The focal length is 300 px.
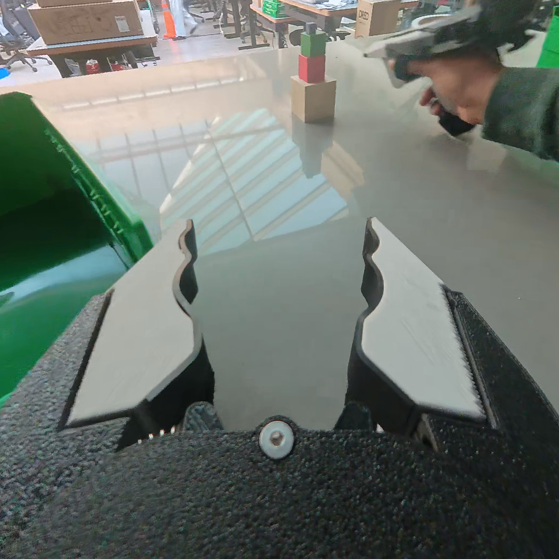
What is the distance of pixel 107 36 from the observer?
179.3 centimetres

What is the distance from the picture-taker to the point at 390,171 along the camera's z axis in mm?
331

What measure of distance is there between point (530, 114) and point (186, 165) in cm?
37.1

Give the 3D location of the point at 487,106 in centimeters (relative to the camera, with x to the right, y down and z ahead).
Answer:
(21.9, -18.4, 29.0)

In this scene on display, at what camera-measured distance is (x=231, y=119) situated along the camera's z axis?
1.467 ft

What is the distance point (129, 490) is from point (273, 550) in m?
0.023

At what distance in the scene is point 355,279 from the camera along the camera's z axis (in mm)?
238

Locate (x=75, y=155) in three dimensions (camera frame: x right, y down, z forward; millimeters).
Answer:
(-135, -84, 193)

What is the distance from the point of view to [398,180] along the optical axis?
31.9cm

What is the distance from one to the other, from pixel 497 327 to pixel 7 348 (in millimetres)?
338

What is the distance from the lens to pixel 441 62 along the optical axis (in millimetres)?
304

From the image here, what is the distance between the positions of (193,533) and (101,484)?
17 mm

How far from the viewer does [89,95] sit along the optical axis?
1.817ft

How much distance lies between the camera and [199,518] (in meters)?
0.047

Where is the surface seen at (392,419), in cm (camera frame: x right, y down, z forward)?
(2.6, 3.1, 7.2)

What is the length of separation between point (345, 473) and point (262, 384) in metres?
0.146

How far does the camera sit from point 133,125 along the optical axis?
45.1 cm
